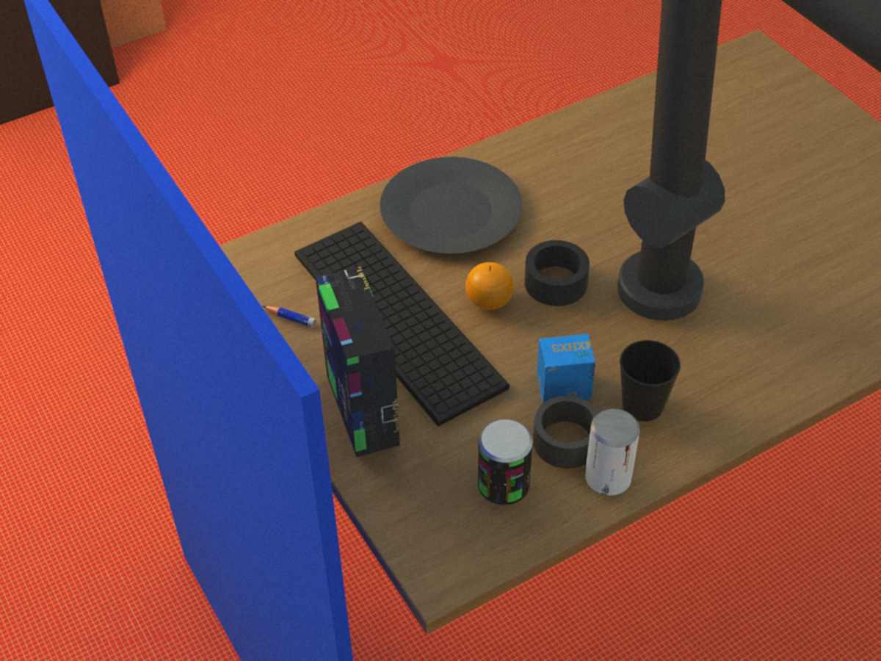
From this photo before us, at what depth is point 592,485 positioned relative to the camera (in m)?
1.854

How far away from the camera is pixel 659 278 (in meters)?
2.050

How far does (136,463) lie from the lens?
9.593 ft

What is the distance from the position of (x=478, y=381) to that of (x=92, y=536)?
1198 millimetres

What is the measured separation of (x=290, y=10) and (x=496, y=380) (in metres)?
2.424

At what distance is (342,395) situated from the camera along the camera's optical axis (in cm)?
188.6

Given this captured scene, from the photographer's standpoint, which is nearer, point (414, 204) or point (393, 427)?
point (393, 427)

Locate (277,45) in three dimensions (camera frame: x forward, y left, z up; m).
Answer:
(3.965, 0.492, 0.863)

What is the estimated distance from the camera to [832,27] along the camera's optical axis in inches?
62.21

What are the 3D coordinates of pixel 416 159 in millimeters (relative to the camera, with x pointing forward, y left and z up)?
(3605, 66, 469)

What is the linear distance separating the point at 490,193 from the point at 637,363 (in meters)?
0.483

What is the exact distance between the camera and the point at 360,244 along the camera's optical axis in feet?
7.153

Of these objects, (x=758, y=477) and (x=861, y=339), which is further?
(x=758, y=477)

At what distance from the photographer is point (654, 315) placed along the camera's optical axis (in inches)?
81.55

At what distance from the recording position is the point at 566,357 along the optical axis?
6.299ft

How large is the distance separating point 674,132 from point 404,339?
0.522 metres

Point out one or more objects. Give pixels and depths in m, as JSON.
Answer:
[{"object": "box", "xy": [565, 366], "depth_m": 1.913}, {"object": "plate", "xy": [451, 205], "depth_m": 2.262}]

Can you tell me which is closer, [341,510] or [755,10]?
[341,510]
